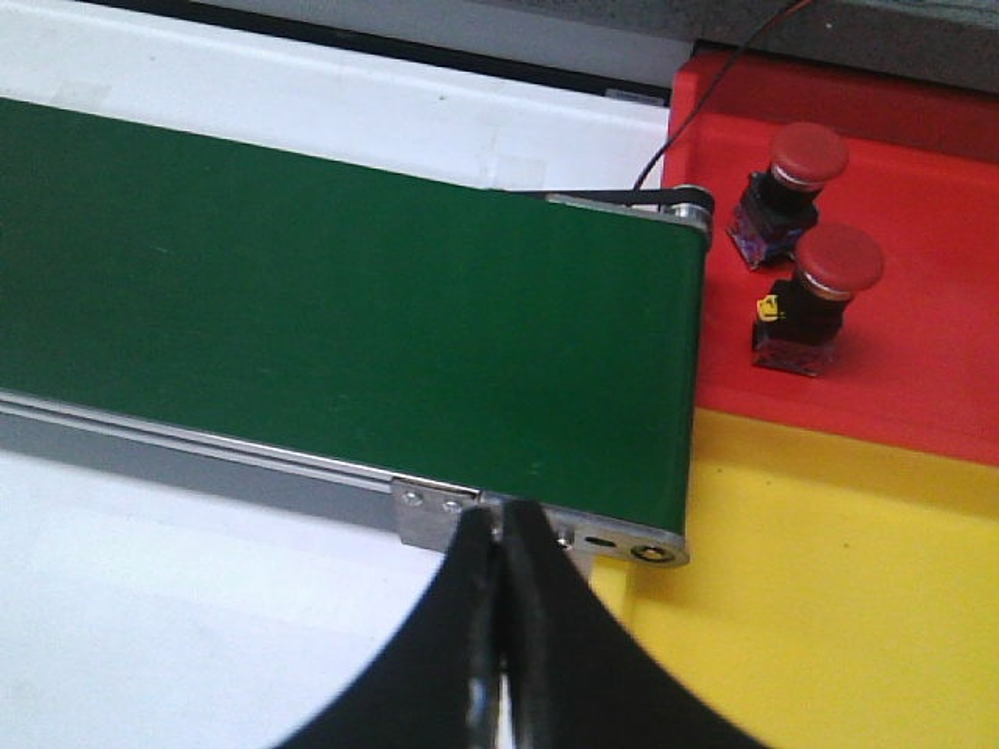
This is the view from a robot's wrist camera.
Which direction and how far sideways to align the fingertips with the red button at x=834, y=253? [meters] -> right: 0.146 m
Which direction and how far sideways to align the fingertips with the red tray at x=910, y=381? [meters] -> right: 0.209 m
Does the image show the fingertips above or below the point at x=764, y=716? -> above
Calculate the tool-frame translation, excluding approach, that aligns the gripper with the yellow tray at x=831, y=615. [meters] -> right: 0.141 m, then down: 0.151 m
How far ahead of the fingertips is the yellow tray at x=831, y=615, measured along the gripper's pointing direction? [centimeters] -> around 17.7 cm
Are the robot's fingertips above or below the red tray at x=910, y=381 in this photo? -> below
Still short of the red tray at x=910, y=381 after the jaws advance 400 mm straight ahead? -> no
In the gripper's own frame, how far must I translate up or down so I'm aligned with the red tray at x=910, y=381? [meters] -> down: 0.081 m
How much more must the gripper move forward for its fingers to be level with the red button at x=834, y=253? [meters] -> around 0.241 m
